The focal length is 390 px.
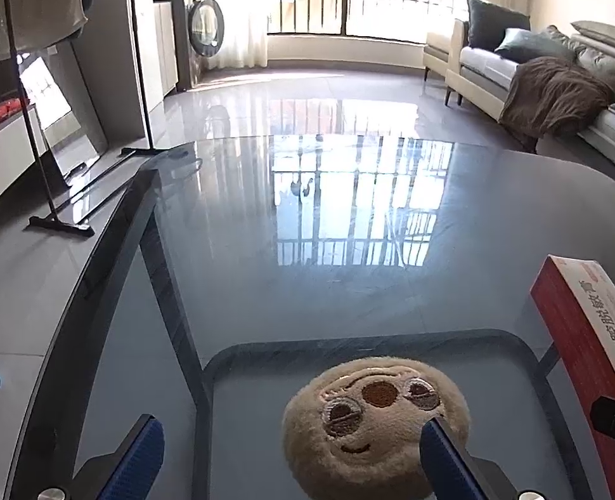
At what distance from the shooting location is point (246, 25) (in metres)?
2.73

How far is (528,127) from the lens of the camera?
1272 mm

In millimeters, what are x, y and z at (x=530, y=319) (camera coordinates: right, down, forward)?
(156, 42, 236)

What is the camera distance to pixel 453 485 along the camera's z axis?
78 millimetres

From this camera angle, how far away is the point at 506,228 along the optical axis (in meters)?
0.33

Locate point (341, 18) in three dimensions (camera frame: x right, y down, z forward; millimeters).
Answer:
(305, -2036, 2947)

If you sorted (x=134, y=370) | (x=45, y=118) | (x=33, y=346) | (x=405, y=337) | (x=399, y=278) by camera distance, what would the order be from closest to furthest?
(x=134, y=370)
(x=405, y=337)
(x=399, y=278)
(x=33, y=346)
(x=45, y=118)

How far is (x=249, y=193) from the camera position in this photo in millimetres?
352

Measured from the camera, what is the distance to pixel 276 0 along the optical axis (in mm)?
2879

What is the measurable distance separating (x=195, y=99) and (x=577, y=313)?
246.7cm

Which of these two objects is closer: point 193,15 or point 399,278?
point 399,278

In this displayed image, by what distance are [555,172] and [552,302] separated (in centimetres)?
32.7

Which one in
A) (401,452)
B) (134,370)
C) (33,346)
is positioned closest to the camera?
(401,452)

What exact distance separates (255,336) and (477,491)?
16.7 centimetres

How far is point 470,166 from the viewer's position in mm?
428

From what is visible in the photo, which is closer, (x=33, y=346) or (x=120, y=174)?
(x=33, y=346)

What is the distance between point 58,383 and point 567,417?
297 millimetres

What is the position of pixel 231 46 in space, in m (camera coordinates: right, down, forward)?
(-0.580, -1.661, 2.780)

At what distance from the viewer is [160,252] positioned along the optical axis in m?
0.28

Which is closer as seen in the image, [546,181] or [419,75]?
[546,181]

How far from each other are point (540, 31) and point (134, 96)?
7.597ft

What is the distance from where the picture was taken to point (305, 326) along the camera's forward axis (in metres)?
0.23

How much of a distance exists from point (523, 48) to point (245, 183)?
1.85 meters
